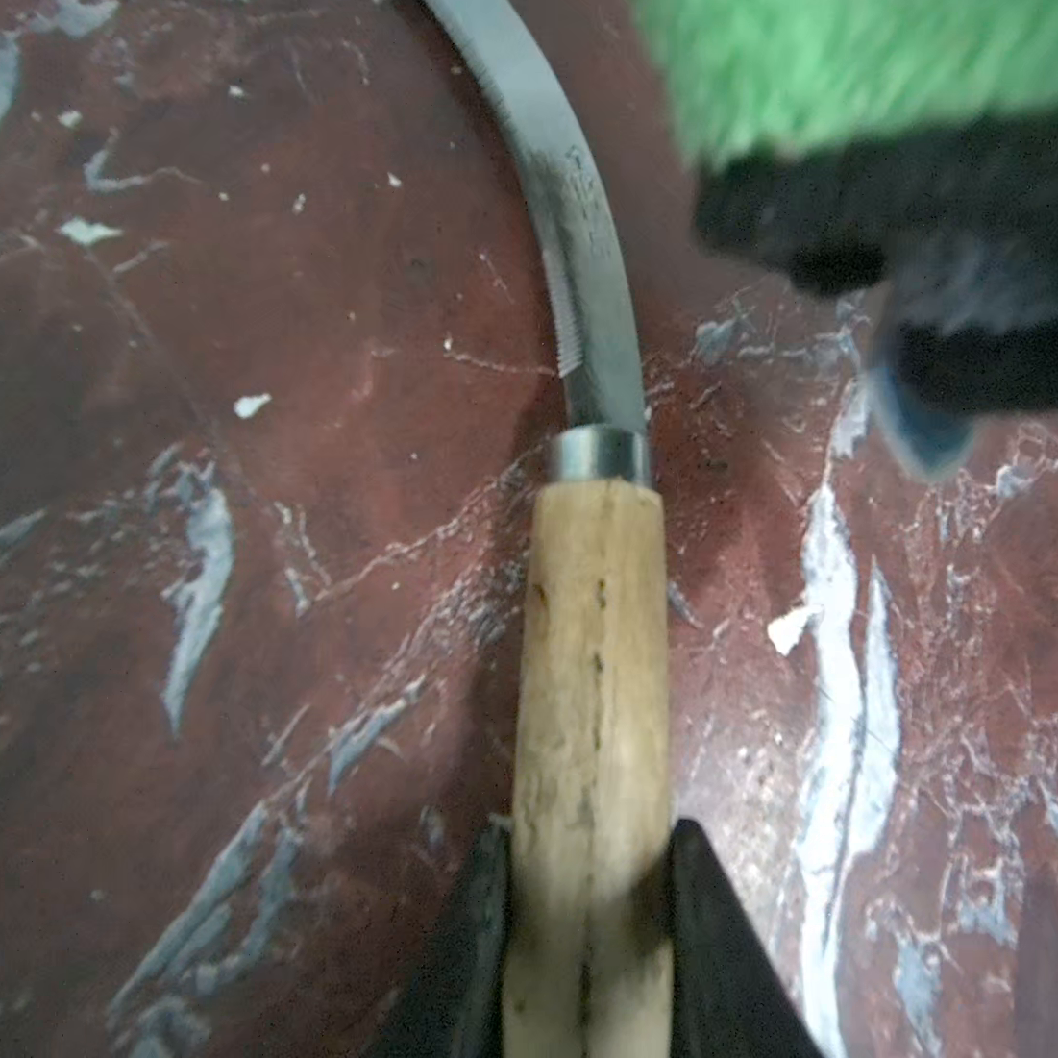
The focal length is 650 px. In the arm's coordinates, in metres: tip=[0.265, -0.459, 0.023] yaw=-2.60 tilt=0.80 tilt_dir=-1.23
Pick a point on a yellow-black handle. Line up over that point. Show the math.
Yellow-black handle: at (585, 988)
Spot straight below the gripper: (587, 845)
Offset right in the picture ≈ -0.004 m
Offset up in the picture ≈ -0.011 m
Picture right, in the arm's axes = (cos(yaw), sin(yaw)) = (cos(-2.60), sin(-2.60)) = (-0.857, -0.516)
Picture up, in the arm's axes = (-sin(yaw), cos(yaw)) = (0.516, -0.857)
Move = offset right · picture right + offset up · picture up = -0.004 · (-0.857, -0.516) + (-0.011) · (0.516, -0.857) = (-0.002, 0.011) m
New position = tip + move = (0.265, -0.459) + (-0.002, 0.011) = (0.263, -0.448) m
Distance to move = √((-0.002)² + 0.011²) = 0.011 m
Lined up before the move (within 0.02 m)? 0.011 < 0.02, so yes
